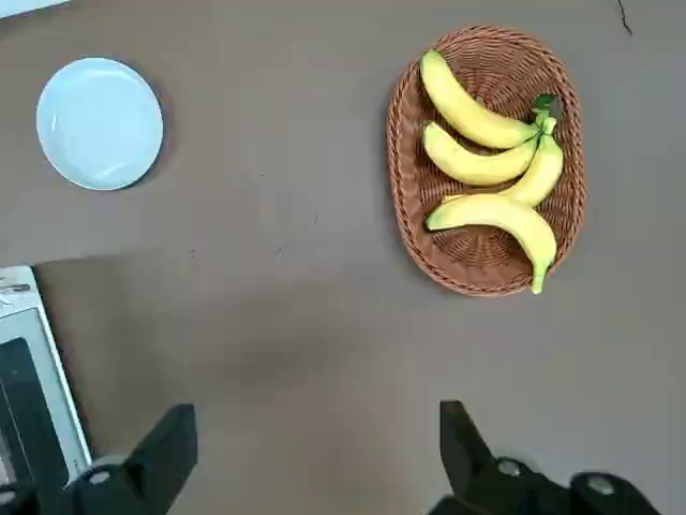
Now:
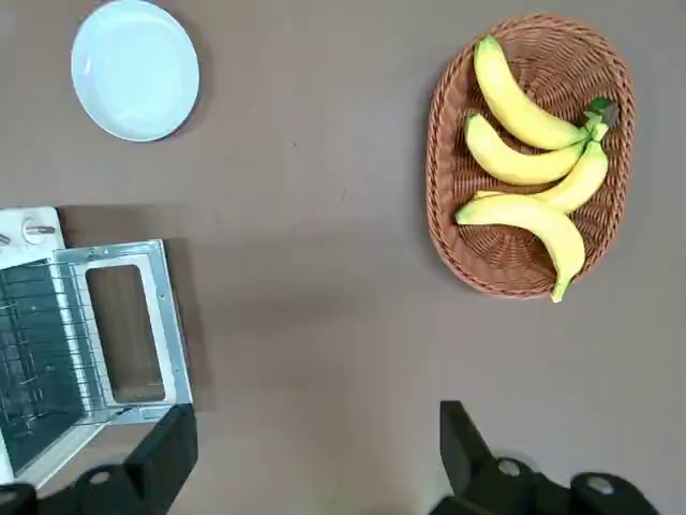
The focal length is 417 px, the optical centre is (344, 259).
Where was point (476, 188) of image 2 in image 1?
[443, 194]
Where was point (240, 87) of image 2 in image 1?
[203, 127]
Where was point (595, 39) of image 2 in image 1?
[529, 42]
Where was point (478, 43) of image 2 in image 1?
[422, 58]
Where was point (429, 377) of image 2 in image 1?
[425, 389]
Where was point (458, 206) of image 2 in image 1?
[428, 213]
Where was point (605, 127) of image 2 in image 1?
[553, 120]
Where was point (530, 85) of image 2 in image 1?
[478, 91]
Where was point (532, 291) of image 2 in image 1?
[511, 286]
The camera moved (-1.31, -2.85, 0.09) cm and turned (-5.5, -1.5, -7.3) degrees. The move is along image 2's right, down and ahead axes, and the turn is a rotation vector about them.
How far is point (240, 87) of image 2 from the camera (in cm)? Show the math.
In image 1: (203, 127)
Lens distortion: small
Corrected for the turn = (203, 127) rotated by (5.5, 1.5, 7.3) degrees = (231, 66)
Disparity in y = 66 − 87 = -21 px
Pixels from centre = 66 − 259 = -193 px
Depth = (focal length × move down − pixels from centre × move ahead) ÷ disparity = (417 × (-2.85) − (-193) × 0.09) ÷ (-21) = (-1188.45 − (-17.37)) ÷ (-21) = -1171.08 ÷ (-21) = 55.8 cm
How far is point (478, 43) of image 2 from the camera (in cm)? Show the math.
In image 1: (422, 58)
Lens distortion: small
Corrected for the turn = (422, 58) rotated by (5.5, 1.5, 7.3) degrees = (467, 18)
Disparity in y = 18 − 43 = -25 px
Pixels from centre = 18 − 259 = -241 px
Depth = (focal length × move down − pixels from centre × move ahead) ÷ disparity = (417 × (-2.85) − (-241) × 0.09) ÷ (-25) = (-1188.45 − (-21.69)) ÷ (-25) = -1166.76 ÷ (-25) = 46.7 cm
